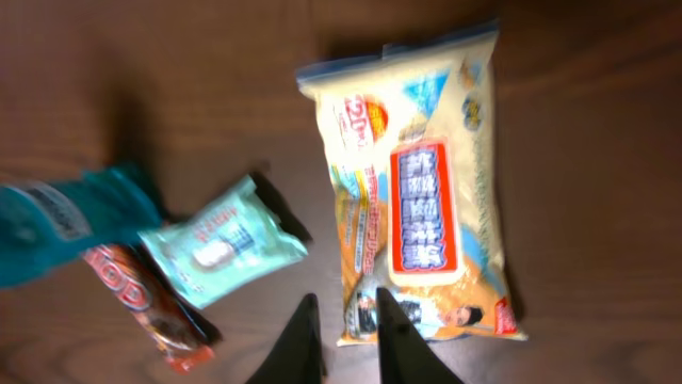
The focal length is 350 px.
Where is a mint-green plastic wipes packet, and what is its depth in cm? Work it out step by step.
Pixel: (214, 252)
Opposite edges: (204, 208), (244, 284)
Size in the image = √((244 - 204)² + (284 - 208)²) = 86 px
Actual size ≈ 7.2 cm
Distance = focal length · actual size / size in the image = 350 · 7.2 / 86 = 29.3 cm
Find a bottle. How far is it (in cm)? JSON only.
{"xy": [62, 217], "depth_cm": 24.5}
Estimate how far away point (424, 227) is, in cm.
22.7
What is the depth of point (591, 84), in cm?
23.2
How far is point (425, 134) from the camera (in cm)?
22.2
